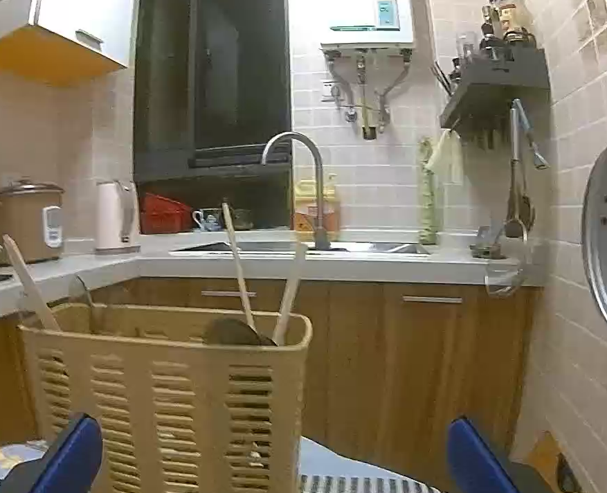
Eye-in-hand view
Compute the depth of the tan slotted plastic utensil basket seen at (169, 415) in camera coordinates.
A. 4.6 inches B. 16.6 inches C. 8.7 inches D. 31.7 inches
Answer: C.
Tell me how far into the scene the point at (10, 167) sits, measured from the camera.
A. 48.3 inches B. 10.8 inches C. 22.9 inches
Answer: A.
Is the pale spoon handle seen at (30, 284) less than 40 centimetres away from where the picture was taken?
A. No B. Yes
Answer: B.
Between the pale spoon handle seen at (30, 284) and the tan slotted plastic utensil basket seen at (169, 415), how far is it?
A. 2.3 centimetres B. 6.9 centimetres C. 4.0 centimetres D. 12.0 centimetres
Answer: D.
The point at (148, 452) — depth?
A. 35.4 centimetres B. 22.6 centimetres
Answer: B.
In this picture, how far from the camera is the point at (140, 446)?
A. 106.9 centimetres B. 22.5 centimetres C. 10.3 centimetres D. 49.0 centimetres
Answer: B.
